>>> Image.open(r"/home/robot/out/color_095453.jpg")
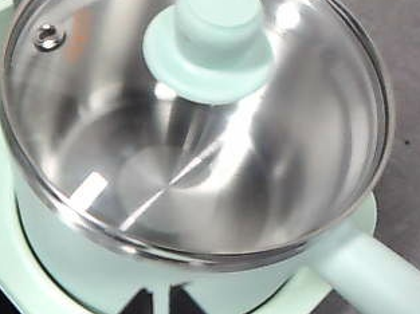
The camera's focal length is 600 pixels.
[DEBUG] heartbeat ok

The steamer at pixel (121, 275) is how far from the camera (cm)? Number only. 22.5
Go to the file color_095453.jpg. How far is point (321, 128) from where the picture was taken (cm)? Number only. 25.0
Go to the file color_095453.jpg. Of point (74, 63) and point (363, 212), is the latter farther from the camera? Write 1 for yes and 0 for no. 1
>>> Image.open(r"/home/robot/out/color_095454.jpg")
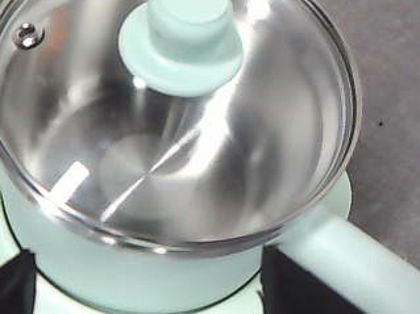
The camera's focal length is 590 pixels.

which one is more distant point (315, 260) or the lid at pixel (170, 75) point (315, 260)
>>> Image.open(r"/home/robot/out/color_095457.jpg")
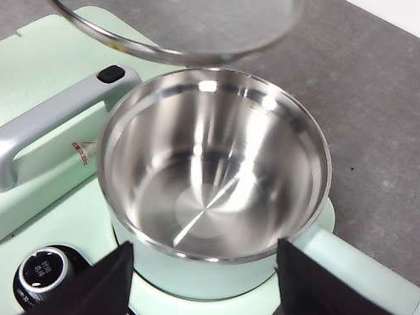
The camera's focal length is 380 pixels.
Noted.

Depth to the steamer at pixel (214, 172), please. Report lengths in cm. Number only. 32.6
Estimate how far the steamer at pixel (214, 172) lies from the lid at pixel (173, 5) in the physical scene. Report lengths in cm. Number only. 36.5
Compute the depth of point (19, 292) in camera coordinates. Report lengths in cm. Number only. 26.8
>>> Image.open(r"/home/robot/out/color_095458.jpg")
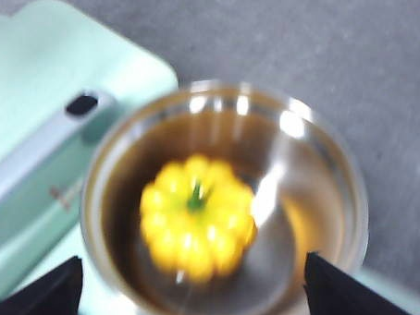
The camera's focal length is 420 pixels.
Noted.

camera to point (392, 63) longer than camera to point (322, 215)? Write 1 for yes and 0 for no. 1
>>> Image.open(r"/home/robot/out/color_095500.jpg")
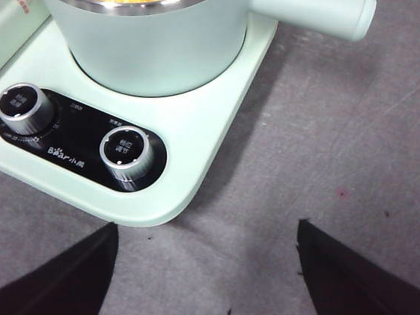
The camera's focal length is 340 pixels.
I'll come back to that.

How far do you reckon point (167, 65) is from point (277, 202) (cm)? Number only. 14.2
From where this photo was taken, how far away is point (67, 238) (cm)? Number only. 27.1
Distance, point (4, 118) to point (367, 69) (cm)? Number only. 32.8
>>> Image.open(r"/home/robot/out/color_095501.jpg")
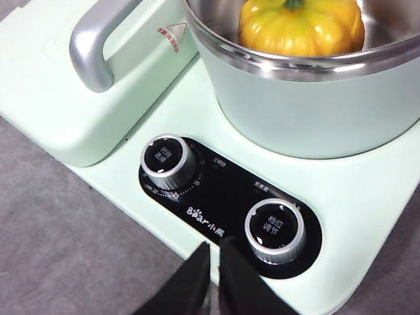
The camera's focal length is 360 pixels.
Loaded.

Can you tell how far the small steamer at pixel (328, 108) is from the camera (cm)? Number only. 18.5
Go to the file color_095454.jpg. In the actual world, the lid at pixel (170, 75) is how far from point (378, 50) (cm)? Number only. 30.2
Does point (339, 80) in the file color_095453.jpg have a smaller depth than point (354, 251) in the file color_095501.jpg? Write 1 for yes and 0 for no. 0
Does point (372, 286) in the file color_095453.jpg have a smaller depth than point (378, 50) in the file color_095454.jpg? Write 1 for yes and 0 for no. 1
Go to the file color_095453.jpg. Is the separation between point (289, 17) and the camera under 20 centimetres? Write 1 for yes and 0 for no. 0
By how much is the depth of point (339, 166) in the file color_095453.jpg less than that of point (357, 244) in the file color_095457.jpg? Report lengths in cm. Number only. 13.5
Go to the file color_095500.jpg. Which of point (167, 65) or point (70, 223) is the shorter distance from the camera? point (167, 65)
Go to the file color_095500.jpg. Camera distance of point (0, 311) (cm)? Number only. 7.0
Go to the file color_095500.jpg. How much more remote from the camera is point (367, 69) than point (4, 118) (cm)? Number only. 11.3
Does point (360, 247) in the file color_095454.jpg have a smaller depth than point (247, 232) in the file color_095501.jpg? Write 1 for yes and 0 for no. 0
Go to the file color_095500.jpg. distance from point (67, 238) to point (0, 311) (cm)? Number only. 21.5
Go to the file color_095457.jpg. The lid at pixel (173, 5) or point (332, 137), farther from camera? lid at pixel (173, 5)
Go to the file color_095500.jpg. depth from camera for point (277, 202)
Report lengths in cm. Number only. 28.4
